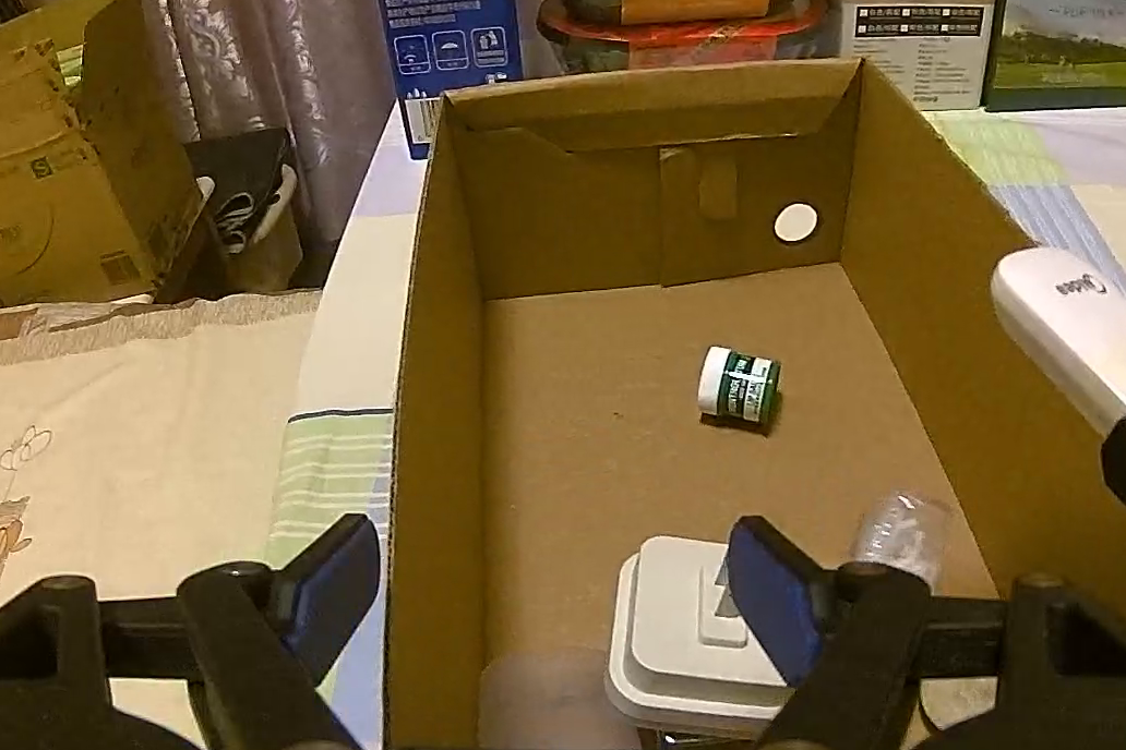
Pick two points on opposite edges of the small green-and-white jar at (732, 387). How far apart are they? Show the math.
Actual span ≈ 3.6 cm
Endpoints: (699, 383), (779, 394)
Span in the image = √((779 - 699)² + (394 - 383)²) = 81 px
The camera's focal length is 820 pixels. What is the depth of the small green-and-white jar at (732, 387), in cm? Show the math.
Depth = focal length × actual span / span in the image = 820 × 3.6 / 81 = 36.4 cm
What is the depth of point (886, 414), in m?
0.361
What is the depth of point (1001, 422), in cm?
27.9
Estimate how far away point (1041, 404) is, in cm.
24.8
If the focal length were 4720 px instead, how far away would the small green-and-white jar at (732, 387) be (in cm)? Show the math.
Depth = focal length × actual span / span in the image = 4720 × 3.6 / 81 = 209.8 cm
